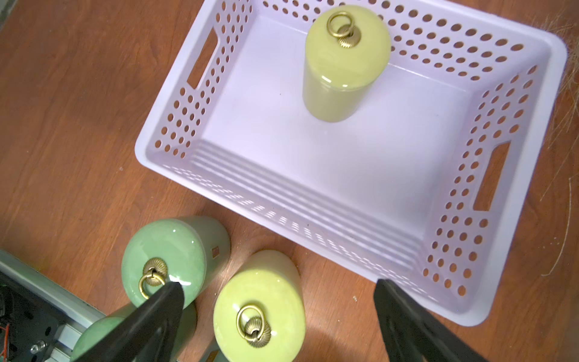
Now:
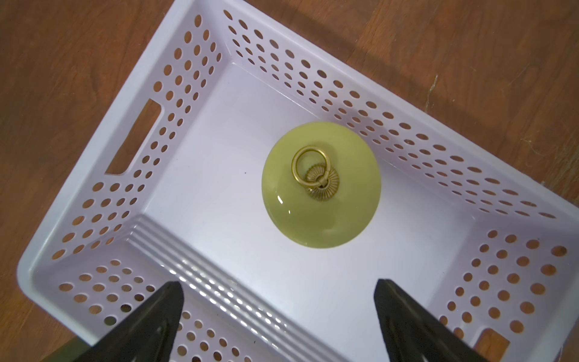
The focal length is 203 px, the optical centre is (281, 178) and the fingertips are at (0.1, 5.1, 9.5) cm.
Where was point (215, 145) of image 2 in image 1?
[253, 77]
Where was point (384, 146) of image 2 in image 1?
[398, 50]
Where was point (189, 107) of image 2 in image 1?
[233, 47]
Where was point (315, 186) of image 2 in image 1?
[344, 36]
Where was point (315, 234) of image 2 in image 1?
[346, 75]
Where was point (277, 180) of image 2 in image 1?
[316, 42]
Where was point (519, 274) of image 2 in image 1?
[509, 101]
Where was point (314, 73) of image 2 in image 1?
out of view
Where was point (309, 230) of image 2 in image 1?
[342, 72]
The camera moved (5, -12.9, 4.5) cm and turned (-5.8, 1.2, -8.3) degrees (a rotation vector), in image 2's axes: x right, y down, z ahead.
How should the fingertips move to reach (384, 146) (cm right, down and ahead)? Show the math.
In image 1: (398, 50)
Lens distortion: small, but non-square pixels can throw off triangulation
Depth ≈ 19.6 cm
Right of the camera ≈ 10.0 cm
Down from the camera ≈ -2.8 cm
Offset = (right, down, depth) − fingertips = (10.0, -2.8, 19.6) − (0.1, 5.1, 9.5) = (9.9, -7.9, 10.1) cm
Is that point where the fingertips would close? no
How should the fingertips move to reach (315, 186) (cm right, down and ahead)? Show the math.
In image 1: (344, 36)
Lens distortion: small, but non-square pixels can throw off triangulation
Depth ≈ 12.3 cm
Right of the camera = (x − centre x) × depth ÷ focal length = (315 − 281) × 12.3 ÷ 203 = 2.1 cm
Down from the camera = (y − centre y) × depth ÷ focal length = (186 − 178) × 12.3 ÷ 203 = 0.5 cm
Offset = (right, down, depth) − fingertips = (2.1, 0.5, 12.3) − (0.1, 5.1, 9.5) = (2.0, -4.6, 2.8) cm
Is that point where the fingertips would close? no
